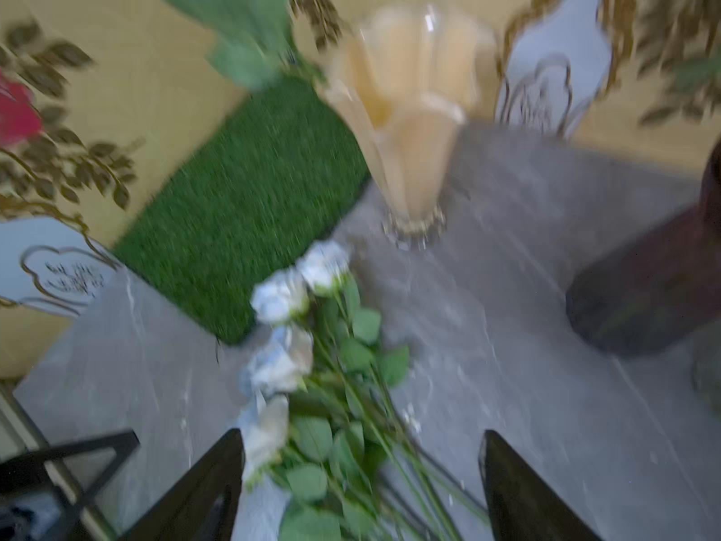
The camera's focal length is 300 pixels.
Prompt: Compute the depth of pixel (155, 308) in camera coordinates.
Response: approximately 456 millimetres

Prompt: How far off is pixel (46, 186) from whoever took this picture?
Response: approximately 423 millimetres

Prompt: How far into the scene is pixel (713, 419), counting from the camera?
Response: approximately 303 millimetres

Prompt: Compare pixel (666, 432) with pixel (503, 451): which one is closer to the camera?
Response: pixel (503, 451)

